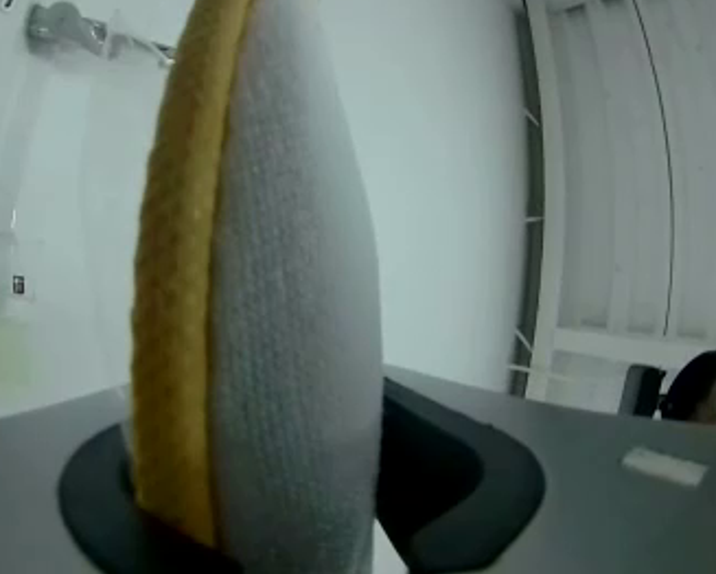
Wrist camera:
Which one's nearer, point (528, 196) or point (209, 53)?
point (209, 53)
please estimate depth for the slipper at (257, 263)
2.4 inches
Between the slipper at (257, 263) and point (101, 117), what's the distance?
19.6 inches
